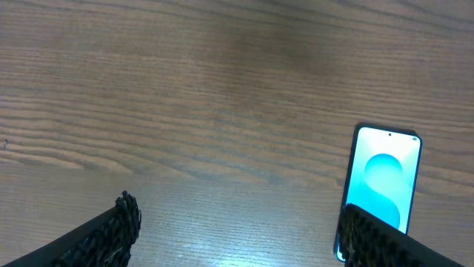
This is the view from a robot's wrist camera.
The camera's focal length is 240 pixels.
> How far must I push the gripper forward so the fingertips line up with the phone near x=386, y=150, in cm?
16.8
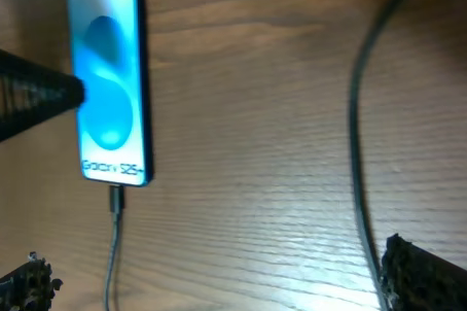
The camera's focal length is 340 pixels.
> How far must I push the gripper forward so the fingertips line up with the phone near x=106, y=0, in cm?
19.8
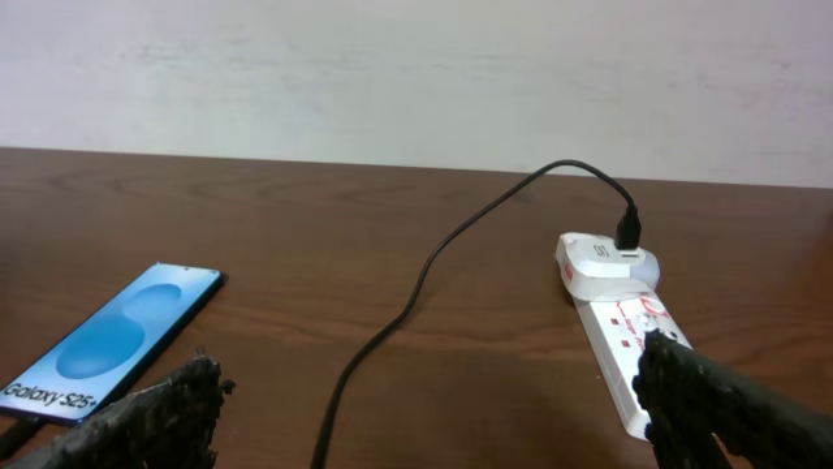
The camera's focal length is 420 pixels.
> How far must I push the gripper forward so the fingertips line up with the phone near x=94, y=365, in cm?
15.0
